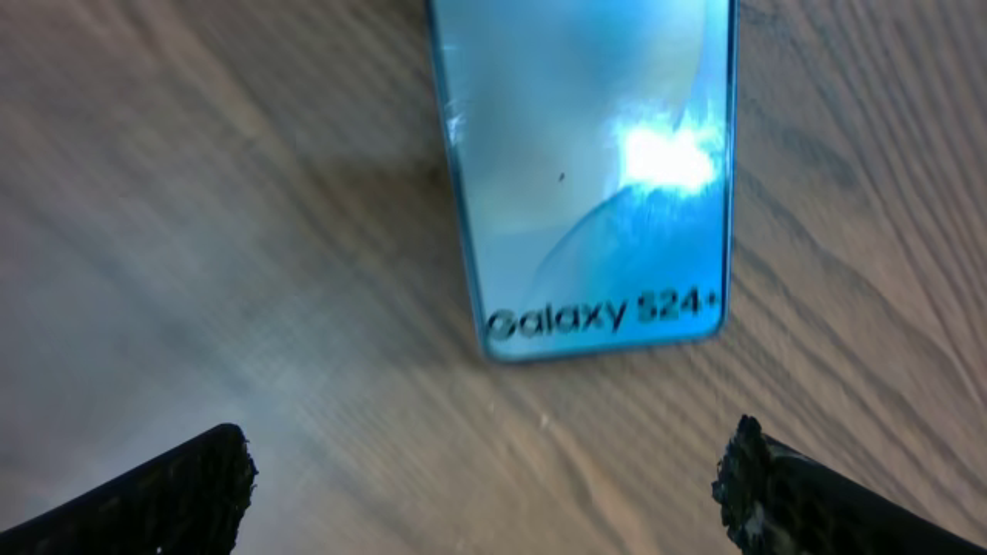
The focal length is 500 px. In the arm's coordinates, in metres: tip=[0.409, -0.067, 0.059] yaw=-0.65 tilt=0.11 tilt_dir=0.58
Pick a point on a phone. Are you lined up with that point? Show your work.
Phone: pixel (588, 84)
Spot straight below the gripper: (484, 321)
Gap right in the image ≈ 0.027 m
Gap up in the image ≈ 0.067 m
Image right, in the arm's axes = (cos(yaw), sin(yaw)) = (cos(-0.65), sin(-0.65)) = (0.796, -0.605)
Image up, in the arm's axes = (-sin(yaw), cos(yaw)) = (0.605, 0.796)
Move = gap right × image right + gap up × image up = 0.027 × (0.796, -0.605) + 0.067 × (0.605, 0.796) = (0.062, 0.037) m
New position = tip + move = (0.409, -0.067) + (0.062, 0.037) = (0.471, -0.030) m
Distance to move = √(0.062² + 0.037²) = 0.072 m
Lined up (within 0.02 m)? 0.072 ≥ 0.02, so no
